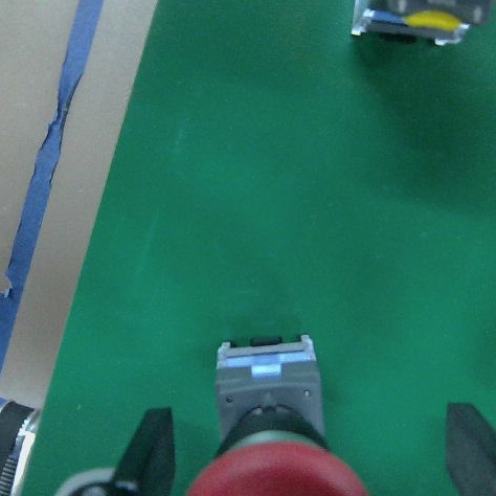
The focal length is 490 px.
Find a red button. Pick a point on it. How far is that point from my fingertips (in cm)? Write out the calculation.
Where the fingertips would meet: pixel (306, 420), depth ~ 16.0 cm
Red button: pixel (274, 469), depth ~ 11.1 cm
Forward = object depth - fingertip depth = 11.1 - 16.0 = -4.9 cm
Right of the fingertips ~ -1.1 cm
Down from the fingertips ~ -0.6 cm
Distance = sqrt(forward**2 + right**2 + down**2) = sqrt((-4.9)**2 + (-1.1)**2 + (-0.6)**2) = 5.1 cm
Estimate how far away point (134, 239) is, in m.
0.153
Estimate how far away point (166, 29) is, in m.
0.144
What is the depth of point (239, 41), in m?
0.145
